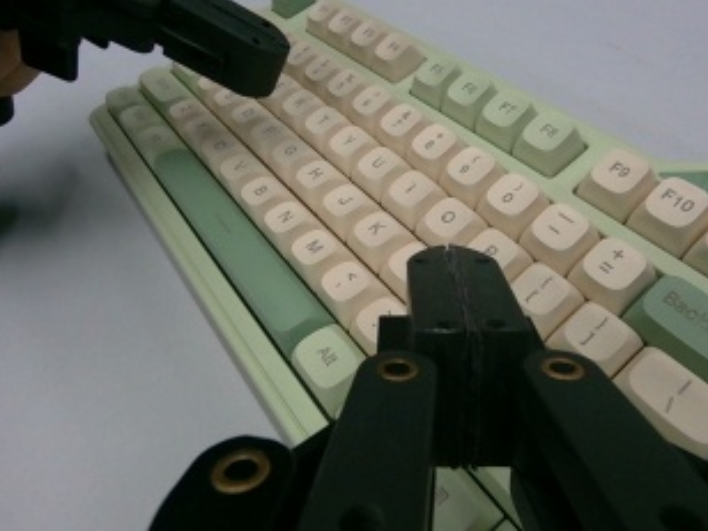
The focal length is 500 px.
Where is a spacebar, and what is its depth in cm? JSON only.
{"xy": [288, 309], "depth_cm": 15.2}
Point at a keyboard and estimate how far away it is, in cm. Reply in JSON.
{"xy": [686, 276], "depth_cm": 13.5}
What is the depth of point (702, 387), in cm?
11.4
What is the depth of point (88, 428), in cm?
16.8
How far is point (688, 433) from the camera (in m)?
0.110
